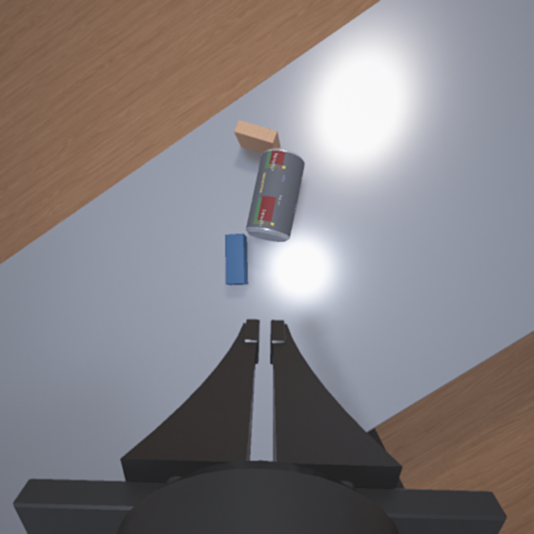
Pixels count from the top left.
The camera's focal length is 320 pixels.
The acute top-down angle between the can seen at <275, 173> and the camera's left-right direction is 78°.
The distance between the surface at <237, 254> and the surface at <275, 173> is 12.8 centimeters.
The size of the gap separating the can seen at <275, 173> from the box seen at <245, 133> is 1.3 centimeters.
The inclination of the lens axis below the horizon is 79°.
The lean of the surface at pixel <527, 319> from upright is 90°.
